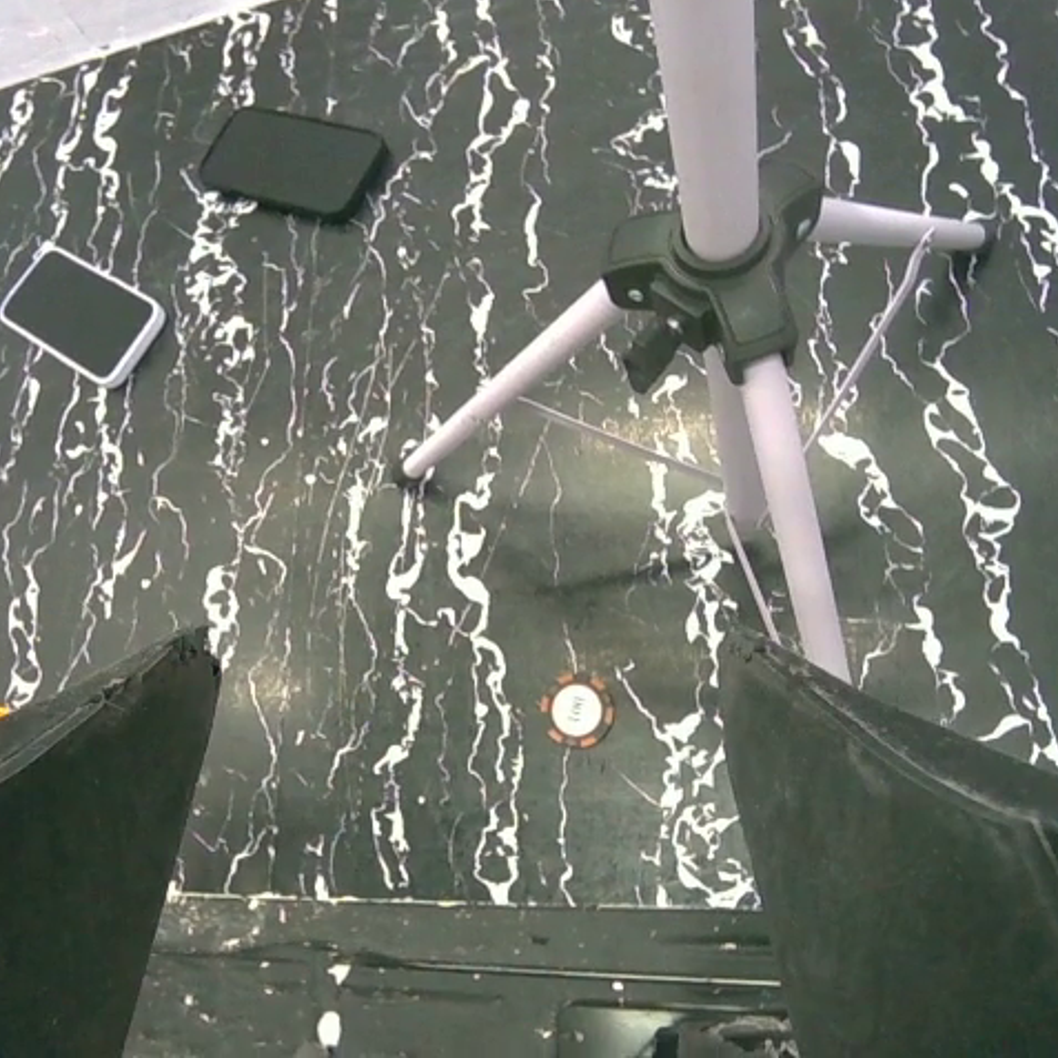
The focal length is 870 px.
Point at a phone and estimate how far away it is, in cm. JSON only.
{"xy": [83, 316], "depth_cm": 68.4}
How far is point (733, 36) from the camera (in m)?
0.166
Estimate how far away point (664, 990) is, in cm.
42.1
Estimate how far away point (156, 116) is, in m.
0.731
